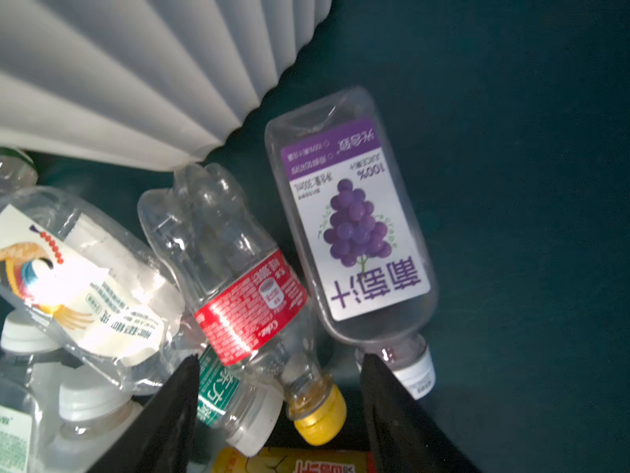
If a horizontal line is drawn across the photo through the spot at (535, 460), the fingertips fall above it.
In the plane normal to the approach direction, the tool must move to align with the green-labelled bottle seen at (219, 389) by 3.2 centimeters to the left and 6.6 centimeters down.
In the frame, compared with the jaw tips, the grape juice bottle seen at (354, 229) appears higher.
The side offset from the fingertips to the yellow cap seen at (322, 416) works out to 2.6 centimeters to the right.
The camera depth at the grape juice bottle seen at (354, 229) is 14.6 centimeters.
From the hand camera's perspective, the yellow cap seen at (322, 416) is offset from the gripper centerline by 6.7 centimeters down.
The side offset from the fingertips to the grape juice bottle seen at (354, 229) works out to 4.5 centimeters to the right.
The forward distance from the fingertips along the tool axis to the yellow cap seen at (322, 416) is 2.1 centimeters.
